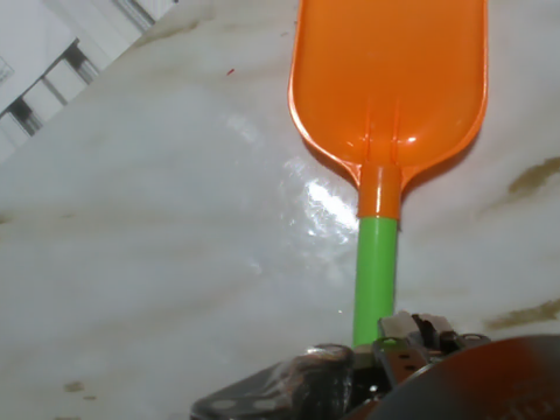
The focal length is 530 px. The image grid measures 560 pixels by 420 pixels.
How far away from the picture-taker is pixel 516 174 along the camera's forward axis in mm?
280

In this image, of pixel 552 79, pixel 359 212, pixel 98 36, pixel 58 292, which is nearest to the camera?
pixel 359 212

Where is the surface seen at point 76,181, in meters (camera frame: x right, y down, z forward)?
(-0.117, -0.016, 0.317)

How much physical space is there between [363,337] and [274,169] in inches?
4.18

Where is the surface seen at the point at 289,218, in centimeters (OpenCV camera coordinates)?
(0.6, 0.5, 29.5)

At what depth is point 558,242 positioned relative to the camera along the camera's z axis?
0.272 metres

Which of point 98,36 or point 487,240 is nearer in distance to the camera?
point 487,240

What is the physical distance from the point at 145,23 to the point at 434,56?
17.2 centimetres

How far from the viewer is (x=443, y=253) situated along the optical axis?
0.918 feet

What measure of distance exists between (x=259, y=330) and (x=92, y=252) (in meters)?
0.105

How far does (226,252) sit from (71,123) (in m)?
0.122

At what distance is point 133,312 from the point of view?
0.986ft

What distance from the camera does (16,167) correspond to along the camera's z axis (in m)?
0.324

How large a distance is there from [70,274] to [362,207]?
17.0cm

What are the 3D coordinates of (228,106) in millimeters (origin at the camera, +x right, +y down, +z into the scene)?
(-30, -60, 310)

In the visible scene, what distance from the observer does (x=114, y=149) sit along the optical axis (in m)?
0.317

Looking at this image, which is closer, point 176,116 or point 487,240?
point 487,240

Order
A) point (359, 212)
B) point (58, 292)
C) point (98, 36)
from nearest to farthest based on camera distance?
point (359, 212) < point (58, 292) < point (98, 36)

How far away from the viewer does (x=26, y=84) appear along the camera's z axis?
1.088 ft

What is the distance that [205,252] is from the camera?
0.299 meters

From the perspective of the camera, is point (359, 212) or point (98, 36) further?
point (98, 36)

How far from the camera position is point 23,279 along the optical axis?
0.313 metres

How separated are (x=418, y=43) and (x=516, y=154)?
0.081 metres
